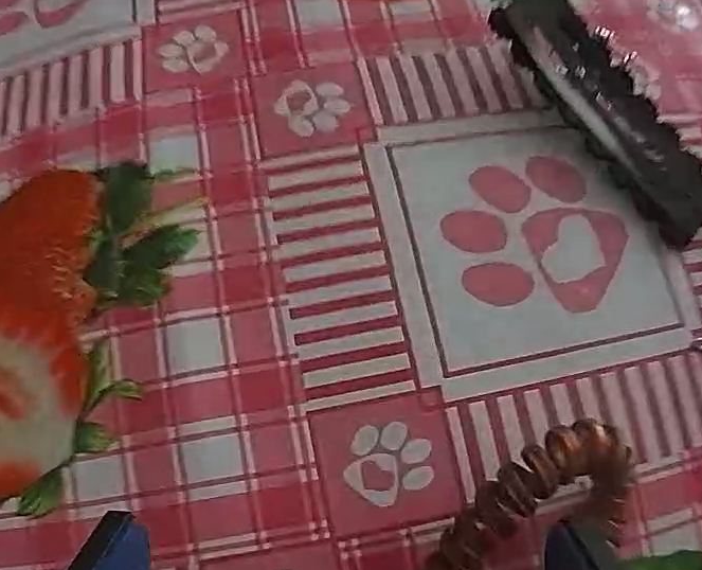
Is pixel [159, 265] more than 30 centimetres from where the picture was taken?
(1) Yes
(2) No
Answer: (2)
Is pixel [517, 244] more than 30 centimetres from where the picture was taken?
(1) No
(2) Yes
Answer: (1)
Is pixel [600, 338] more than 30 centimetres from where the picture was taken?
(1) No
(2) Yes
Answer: (1)
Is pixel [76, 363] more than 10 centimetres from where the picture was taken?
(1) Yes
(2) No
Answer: (1)
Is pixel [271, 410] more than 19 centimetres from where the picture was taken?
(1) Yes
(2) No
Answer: (2)
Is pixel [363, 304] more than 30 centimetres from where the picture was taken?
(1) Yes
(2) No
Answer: (2)
